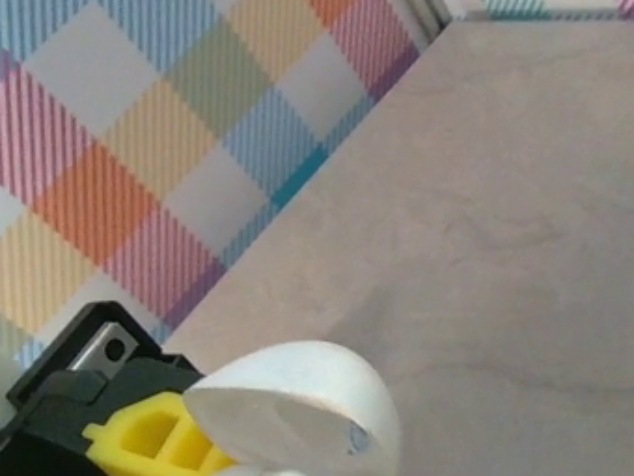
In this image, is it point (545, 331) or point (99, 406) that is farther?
point (545, 331)

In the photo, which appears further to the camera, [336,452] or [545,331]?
[545,331]

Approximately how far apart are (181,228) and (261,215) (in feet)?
0.30

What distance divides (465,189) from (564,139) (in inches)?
3.55

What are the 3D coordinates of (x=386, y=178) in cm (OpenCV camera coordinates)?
(6.7, -5.6, 69.3)

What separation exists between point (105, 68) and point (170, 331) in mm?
270

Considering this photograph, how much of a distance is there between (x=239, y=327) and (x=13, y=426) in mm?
506

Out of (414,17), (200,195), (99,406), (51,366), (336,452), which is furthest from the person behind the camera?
(414,17)

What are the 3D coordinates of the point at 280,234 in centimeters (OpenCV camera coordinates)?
(-3.4, -0.3, 73.5)

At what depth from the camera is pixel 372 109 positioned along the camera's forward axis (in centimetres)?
80.0

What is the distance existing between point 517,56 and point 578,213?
0.25 meters

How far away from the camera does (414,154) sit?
0.69 metres

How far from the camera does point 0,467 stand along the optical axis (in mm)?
159

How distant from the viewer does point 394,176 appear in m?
0.69

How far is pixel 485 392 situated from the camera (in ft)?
1.50

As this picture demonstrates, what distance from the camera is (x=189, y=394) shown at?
5.03 inches

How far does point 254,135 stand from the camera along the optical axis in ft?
2.62

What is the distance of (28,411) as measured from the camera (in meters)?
0.17

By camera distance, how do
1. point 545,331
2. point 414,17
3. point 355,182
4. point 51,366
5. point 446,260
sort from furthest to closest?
point 414,17, point 355,182, point 446,260, point 545,331, point 51,366

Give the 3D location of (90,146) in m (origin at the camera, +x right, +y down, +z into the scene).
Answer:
(-0.207, -0.083, 0.711)

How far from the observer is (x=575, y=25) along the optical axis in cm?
68.5

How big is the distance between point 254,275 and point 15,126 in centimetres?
24.3

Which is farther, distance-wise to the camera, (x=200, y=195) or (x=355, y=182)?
(x=200, y=195)
